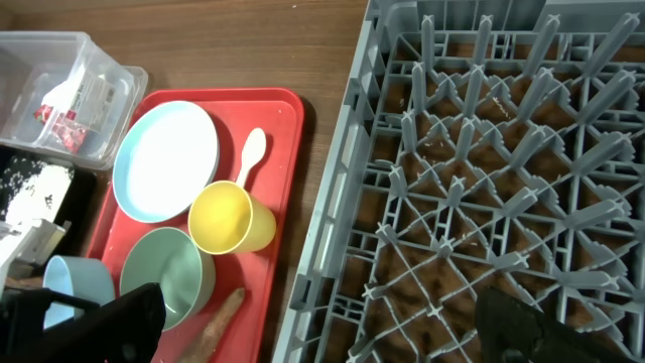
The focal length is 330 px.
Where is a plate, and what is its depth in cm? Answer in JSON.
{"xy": [166, 160], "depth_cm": 48.2}
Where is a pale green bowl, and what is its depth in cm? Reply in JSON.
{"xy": [166, 261], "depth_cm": 43.2}
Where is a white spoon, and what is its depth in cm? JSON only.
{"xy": [254, 150], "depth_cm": 43.2}
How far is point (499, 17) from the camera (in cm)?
35.6
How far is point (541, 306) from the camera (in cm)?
29.3
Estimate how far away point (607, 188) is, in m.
0.292
